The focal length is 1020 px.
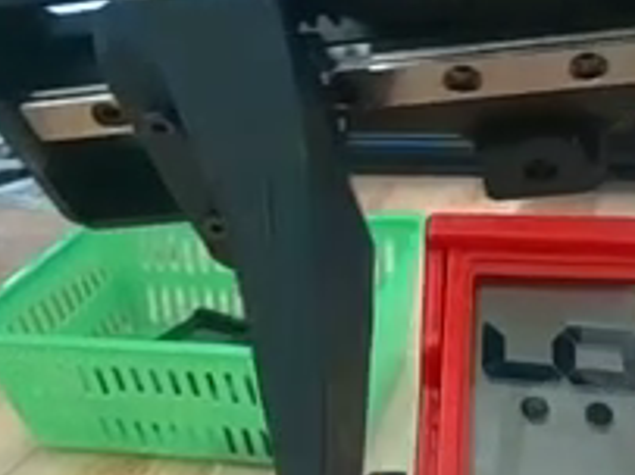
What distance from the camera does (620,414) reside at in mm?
106

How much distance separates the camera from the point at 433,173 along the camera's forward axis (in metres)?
0.611

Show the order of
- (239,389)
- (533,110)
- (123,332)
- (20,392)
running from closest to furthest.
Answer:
(533,110)
(239,389)
(20,392)
(123,332)

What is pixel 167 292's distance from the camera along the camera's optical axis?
0.467m

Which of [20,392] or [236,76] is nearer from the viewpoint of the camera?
[236,76]

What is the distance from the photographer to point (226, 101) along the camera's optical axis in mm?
147

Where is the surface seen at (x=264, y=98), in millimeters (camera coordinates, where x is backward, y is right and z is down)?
(-145, -7, -19)

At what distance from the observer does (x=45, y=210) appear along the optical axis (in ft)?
1.750

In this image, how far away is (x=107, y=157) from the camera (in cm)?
19.6

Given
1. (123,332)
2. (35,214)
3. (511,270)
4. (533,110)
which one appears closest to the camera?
(511,270)

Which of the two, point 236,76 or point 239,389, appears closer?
point 236,76

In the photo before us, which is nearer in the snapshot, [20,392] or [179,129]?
[179,129]

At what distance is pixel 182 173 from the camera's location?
167mm

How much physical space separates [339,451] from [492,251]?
0.032 metres

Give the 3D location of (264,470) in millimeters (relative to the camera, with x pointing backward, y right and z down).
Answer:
(-368, -18, 84)

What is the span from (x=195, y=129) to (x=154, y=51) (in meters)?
0.012

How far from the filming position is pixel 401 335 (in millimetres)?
412

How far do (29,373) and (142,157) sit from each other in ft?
0.664

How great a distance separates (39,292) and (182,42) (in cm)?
28.9

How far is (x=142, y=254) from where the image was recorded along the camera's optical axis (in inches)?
18.31

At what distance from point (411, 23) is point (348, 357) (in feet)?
0.186

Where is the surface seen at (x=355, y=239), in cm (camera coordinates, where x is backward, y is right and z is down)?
(-15.8, 0.6, 0.0)
